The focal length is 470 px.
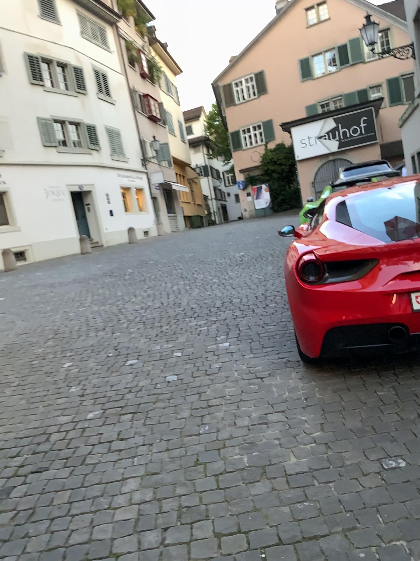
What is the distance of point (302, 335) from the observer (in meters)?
3.09

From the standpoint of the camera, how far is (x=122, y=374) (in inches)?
156

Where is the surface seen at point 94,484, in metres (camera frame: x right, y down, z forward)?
(-0.59, 1.08, 2.41)

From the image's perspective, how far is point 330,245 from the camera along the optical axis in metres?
3.08

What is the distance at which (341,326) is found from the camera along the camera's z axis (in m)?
2.86

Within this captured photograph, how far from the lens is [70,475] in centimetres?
253

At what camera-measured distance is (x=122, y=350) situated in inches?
183

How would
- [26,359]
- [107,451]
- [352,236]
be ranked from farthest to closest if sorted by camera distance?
1. [26,359]
2. [352,236]
3. [107,451]

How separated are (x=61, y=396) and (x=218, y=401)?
1353mm

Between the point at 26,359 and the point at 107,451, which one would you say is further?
the point at 26,359

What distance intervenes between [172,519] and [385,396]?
1.44 m

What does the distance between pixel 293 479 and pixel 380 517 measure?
0.43 meters

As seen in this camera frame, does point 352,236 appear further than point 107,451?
Yes

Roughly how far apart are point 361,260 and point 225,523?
169 centimetres

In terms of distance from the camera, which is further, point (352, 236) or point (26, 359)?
point (26, 359)

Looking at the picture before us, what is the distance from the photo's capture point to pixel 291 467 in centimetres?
226

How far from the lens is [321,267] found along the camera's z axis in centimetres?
298

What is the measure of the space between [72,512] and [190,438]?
29.6 inches

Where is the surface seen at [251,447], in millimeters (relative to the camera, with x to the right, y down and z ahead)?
(228, 921, 2494)

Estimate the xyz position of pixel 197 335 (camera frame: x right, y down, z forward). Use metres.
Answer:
(-0.12, 0.62, 4.74)

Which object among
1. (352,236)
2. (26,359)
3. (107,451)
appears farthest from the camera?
(26,359)

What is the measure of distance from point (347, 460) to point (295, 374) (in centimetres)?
112

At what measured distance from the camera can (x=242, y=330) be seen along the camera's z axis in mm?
4594
